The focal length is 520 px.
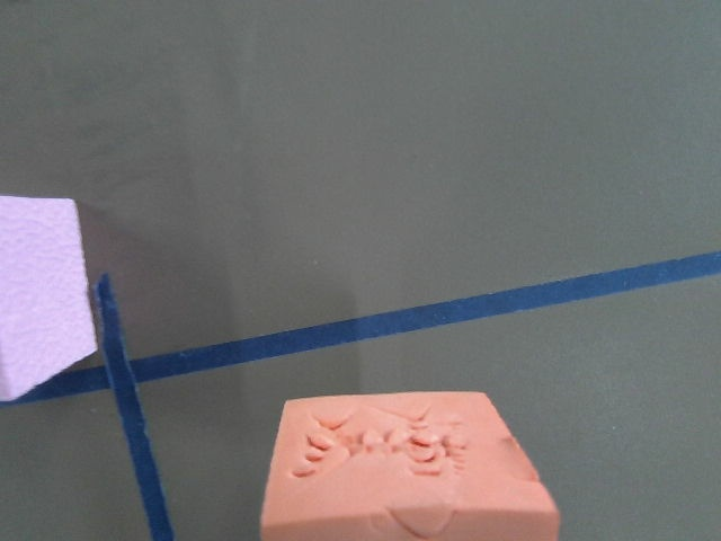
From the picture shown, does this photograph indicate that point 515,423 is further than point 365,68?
Yes

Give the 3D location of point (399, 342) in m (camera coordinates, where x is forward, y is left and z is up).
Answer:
(0.221, -0.016, -0.029)

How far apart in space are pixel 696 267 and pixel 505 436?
154mm

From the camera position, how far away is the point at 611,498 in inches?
9.32

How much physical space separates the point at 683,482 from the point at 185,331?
23.2 cm

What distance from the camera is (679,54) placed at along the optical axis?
0.215 meters

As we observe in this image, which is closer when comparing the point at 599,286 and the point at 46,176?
the point at 46,176

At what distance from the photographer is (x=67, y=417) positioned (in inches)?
8.38

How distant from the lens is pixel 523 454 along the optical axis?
0.121 m

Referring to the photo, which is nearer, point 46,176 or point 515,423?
point 46,176

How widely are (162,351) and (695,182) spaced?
0.234 metres

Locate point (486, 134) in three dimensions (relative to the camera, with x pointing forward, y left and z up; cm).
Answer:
(21.3, -5.1, 5.6)

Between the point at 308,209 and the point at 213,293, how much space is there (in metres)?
0.051

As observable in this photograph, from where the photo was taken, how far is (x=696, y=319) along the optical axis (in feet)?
0.754

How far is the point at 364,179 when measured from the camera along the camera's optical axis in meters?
0.211

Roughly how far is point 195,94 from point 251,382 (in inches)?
4.61

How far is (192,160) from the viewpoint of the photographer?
0.205 metres

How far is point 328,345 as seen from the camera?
0.716 feet

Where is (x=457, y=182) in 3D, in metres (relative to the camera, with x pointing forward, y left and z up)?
(0.214, -0.040, 0.037)

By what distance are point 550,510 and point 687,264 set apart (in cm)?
16.8

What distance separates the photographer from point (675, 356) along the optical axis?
0.231 metres
